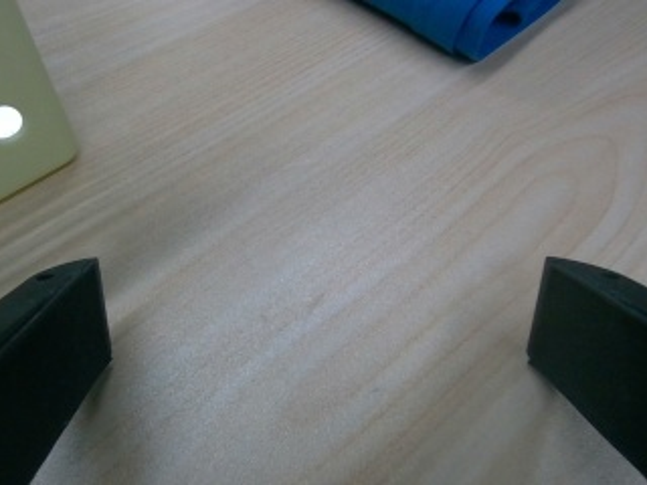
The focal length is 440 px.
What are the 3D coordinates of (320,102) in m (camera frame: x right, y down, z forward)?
(-0.001, -0.045, 0.141)

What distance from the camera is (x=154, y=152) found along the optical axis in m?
0.124

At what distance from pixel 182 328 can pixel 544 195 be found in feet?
0.338

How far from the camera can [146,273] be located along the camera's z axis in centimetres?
10.3

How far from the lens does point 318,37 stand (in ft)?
0.527

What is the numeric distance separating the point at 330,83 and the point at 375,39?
3.1 centimetres

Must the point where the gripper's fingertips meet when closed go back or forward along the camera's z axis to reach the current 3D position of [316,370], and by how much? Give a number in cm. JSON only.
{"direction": "back", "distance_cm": 2.0}

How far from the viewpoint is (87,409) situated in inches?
3.35

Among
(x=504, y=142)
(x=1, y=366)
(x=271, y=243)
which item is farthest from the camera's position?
(x=504, y=142)

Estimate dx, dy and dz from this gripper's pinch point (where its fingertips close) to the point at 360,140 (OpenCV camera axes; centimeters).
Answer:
(1.2, -3.8, 1.9)

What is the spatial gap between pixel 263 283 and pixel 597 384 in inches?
2.65

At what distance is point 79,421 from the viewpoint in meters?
0.084

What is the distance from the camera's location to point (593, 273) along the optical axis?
0.081m

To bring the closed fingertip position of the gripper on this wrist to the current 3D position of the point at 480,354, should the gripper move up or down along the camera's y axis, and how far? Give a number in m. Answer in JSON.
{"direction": "down", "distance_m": 0.017}

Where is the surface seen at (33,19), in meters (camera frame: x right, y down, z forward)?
(-0.110, -0.085, 0.155)

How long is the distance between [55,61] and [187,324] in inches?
4.39

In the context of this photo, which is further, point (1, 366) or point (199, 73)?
point (199, 73)

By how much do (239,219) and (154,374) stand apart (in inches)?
1.73

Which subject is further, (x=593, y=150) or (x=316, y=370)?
(x=593, y=150)

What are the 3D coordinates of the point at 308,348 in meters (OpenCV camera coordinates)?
(-0.004, 0.023, 0.097)

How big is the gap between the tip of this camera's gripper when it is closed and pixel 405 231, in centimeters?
2.5

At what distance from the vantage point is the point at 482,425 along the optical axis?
92mm

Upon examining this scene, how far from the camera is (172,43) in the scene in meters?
0.153

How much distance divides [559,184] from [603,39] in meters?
0.081

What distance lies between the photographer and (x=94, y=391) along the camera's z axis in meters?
0.087

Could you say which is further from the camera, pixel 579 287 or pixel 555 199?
pixel 555 199

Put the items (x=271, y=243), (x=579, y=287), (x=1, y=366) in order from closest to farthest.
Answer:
1. (x=1, y=366)
2. (x=579, y=287)
3. (x=271, y=243)
